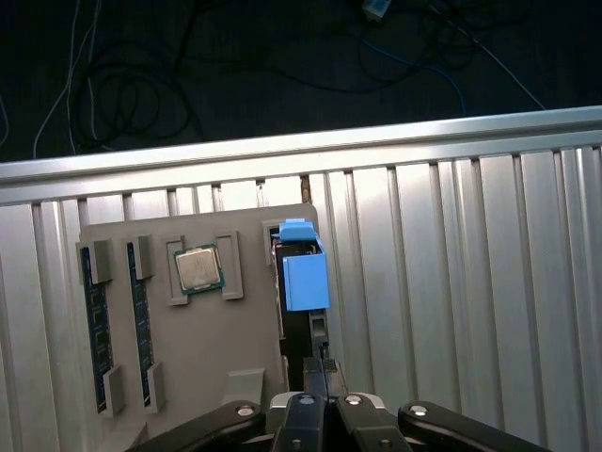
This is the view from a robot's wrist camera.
1. From where the camera sits, does the point at x=315, y=67 lie nearer than the disk near x=304, y=282?
A. Yes
B. No
B.
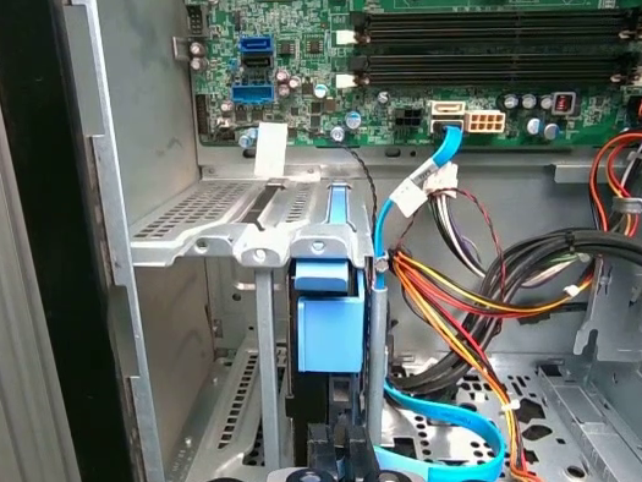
2. From where the camera sits, does the disk near x=329, y=328 lie nearer than the point at x=125, y=22?
A. Yes
B. No
A.
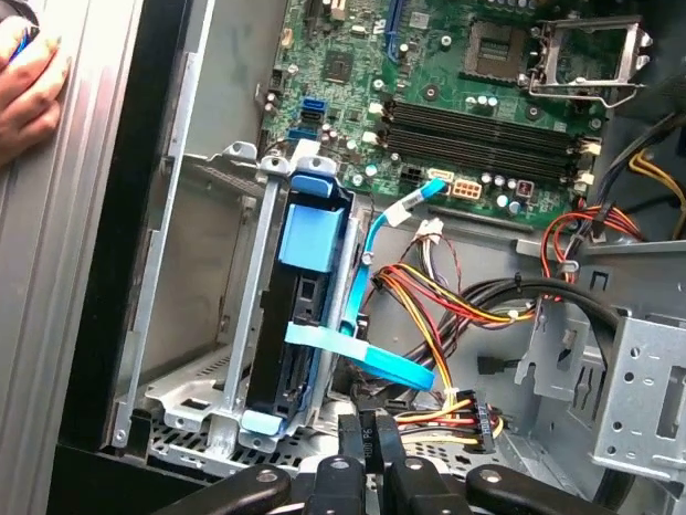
3. From where the camera sits, does the point at x=338, y=479 lie nearer than the disk near x=306, y=314?
A. No
B. Yes
B.
